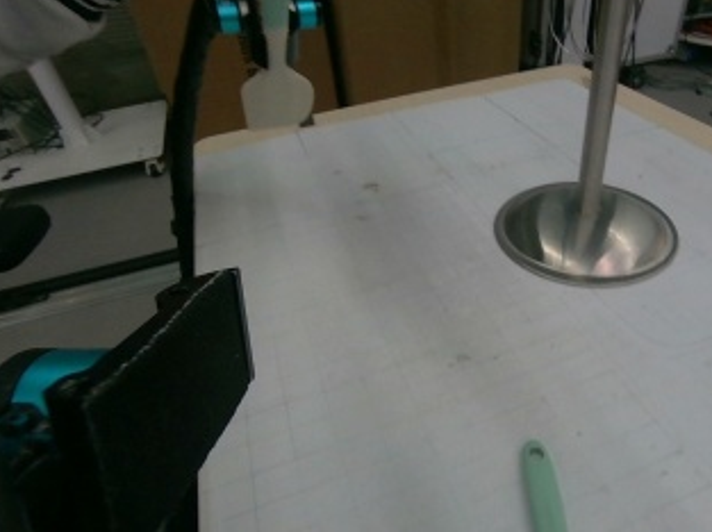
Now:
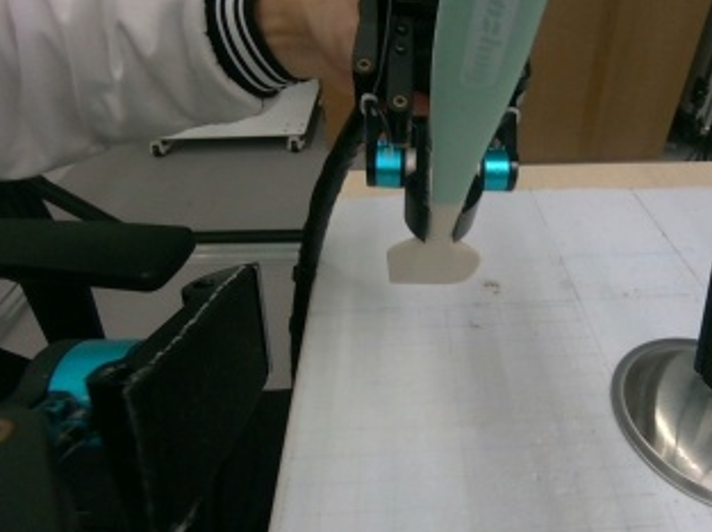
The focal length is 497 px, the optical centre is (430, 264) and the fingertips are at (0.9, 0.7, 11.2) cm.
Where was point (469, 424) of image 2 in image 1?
[372, 287]
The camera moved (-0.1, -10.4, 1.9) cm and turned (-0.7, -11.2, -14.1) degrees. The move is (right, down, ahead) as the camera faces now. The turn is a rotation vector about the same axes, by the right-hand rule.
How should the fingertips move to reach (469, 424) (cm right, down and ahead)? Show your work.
Match in image 1: (372, 287)
Lens distortion: small
Corrected for the turn = (372, 287) rotated by (0.7, 11.2, 14.1) degrees = (465, 278)
Parallax in y = 278 − 424 = -146 px
Pixels from centre = 278 − 264 = 14 px
Depth = (focal length × move down − pixels from centre × move ahead) / parallax = (497 × (-10.4) − 14 × 1.9) / (-146) = (-5168.8 − 26.6) / (-146) = -5195.4 / (-146) = 35.6 cm
Right of the camera = (x − centre x) × depth / focal length = (469 − 430) × 35.6 / 497 = 2.8 cm
Down from the camera = (y − centre y) × depth / focal length = (424 − 264) × 35.6 / 497 = 11.5 cm
Offset = (right, down, depth) − fingertips = (2.8, 11.5, 35.6) − (0.9, 0.7, 11.2) = (1.9, 10.8, 24.4) cm
Would the fingertips close on that exact spot? no
